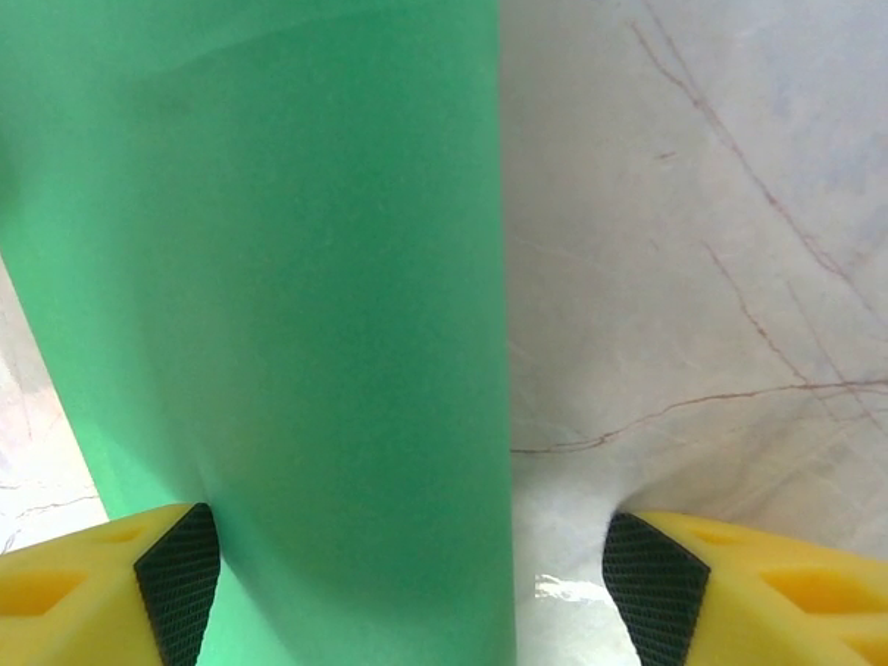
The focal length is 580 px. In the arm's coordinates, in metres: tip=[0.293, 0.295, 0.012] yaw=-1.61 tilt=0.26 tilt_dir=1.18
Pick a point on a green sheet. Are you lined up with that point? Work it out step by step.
Green sheet: at (233, 159)
Where the gripper would land: (423, 522)
Gap right in the image: about -0.026 m
Gap up in the image: about 0.058 m
Image right, in the arm's axes = (cos(yaw), sin(yaw)) = (cos(-1.61), sin(-1.61)) = (-0.039, -0.999)
Image up, in the arm's axes = (-sin(yaw), cos(yaw)) = (0.999, -0.039)
Move = gap right * image right + gap up * image up = -0.026 * (-0.039, -0.999) + 0.058 * (0.999, -0.039) = (0.059, 0.024) m
Target = tip + move = (0.293, 0.295) + (0.059, 0.024) = (0.352, 0.319) m
Length of the move = sqrt(0.059^2 + 0.024^2) = 0.064 m
Lined up (within 0.02 m)? 0.064 >= 0.02, so no
